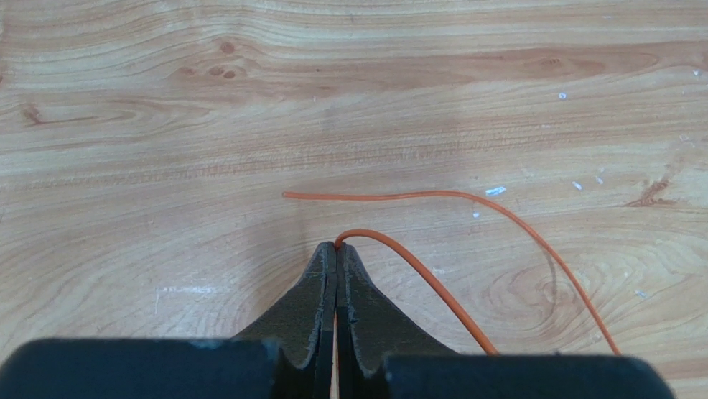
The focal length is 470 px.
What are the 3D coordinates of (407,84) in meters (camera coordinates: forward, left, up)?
(0.197, -0.022, 0.048)

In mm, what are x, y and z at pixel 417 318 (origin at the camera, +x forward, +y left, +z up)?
(189, -25, -48)

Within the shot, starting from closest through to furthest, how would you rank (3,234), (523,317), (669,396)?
1. (669,396)
2. (3,234)
3. (523,317)

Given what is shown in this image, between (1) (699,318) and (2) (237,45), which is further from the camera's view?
(1) (699,318)

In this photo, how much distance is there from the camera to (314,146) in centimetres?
18.9

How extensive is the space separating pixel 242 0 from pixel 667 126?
19.7 cm

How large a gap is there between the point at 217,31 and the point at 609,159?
178 millimetres

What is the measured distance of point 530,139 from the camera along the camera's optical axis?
204 mm

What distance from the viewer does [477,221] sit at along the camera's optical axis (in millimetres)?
197

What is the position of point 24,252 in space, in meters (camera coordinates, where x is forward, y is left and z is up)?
(0.168, 0.123, -0.020)

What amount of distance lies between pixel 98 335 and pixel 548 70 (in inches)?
8.45

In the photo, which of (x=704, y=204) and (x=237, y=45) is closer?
(x=237, y=45)

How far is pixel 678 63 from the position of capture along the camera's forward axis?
21.9 cm

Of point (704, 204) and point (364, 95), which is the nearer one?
point (364, 95)

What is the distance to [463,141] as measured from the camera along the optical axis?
7.83 inches

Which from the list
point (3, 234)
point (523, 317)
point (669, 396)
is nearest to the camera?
point (669, 396)

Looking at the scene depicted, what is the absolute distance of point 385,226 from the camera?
0.19 metres

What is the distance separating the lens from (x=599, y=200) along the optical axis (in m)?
0.21

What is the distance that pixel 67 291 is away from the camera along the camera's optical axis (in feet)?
0.55

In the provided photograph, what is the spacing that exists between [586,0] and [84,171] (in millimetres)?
228

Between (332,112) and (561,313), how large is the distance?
0.13m

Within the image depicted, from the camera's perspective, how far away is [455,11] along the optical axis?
8.03 inches

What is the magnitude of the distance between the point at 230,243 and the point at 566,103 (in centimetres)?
15.6
